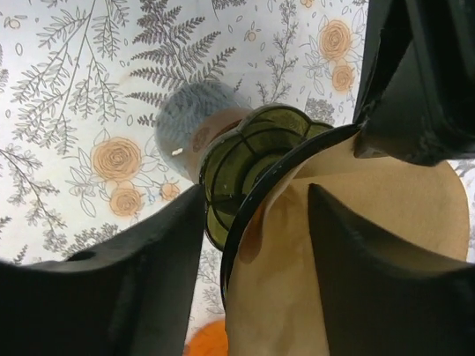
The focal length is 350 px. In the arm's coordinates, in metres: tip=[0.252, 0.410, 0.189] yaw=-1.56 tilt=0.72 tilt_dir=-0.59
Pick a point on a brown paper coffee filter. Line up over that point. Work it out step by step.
Brown paper coffee filter: at (416, 202)
Going straight down, the gripper lands at: (231, 174)
Gap right in the image: about 0.056 m
Gap up in the image: about -0.002 m
Image right, in the arm's axes = (cos(yaw), sin(yaw)) = (cos(-1.56), sin(-1.56)) = (0.011, -1.000)
Image up, in the arm's axes = (-sin(yaw), cos(yaw)) = (1.000, 0.011)
Move = gap right * image right + gap up * image up = 0.056 * (0.011, -1.000) + (-0.002) * (1.000, 0.011) = (-0.001, -0.056) m
Target = tip + move = (0.252, 0.410) + (-0.001, -0.056) = (0.251, 0.354) m
Distance to move = sqrt((-0.001)^2 + (-0.056)^2) = 0.056 m
Already lined up (within 0.02 m)? 0.056 >= 0.02, so no
